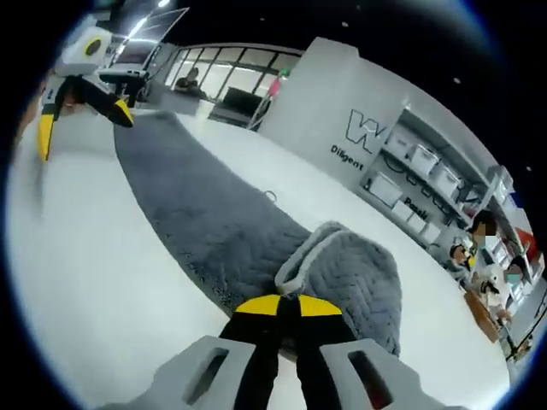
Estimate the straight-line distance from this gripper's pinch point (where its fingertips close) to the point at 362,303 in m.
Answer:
0.06

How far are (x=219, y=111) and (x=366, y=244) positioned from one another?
2481mm

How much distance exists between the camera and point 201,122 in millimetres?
587

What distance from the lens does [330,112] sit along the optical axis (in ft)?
7.37

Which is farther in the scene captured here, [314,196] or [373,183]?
[373,183]

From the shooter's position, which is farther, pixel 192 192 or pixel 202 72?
pixel 202 72

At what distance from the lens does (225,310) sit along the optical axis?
0.10m

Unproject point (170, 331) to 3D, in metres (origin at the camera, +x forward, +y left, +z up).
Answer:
(0.073, 0.066, -0.070)

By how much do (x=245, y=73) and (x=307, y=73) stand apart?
181.6cm

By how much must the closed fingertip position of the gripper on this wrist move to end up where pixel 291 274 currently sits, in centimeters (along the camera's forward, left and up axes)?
(1.3, 0.5, 0.6)

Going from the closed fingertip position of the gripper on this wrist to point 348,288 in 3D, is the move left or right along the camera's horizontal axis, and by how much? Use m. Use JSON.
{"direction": "right", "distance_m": 0.045}

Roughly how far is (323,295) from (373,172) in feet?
7.47

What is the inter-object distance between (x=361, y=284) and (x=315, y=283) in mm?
50

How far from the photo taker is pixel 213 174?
0.24 m

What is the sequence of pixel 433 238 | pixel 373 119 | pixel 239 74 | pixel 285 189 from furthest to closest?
1. pixel 239 74
2. pixel 373 119
3. pixel 433 238
4. pixel 285 189

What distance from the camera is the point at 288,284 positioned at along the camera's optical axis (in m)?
0.12

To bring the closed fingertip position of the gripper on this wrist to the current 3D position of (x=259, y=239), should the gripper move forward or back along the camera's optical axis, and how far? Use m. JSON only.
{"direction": "forward", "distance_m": 0.051}

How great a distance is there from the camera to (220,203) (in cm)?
19.8

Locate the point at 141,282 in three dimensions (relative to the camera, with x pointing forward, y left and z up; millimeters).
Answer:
(87, 95, -46)

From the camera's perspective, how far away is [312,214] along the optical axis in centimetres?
33.3

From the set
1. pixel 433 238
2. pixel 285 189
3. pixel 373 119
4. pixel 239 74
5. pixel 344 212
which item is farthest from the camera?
pixel 239 74

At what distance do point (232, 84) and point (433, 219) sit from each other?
4653 mm

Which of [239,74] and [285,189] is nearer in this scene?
[285,189]

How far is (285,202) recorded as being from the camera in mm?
322

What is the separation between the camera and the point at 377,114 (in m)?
2.02

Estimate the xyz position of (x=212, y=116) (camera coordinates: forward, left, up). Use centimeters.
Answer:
(200.5, 93.6, 127.1)

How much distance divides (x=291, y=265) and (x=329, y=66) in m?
3.00
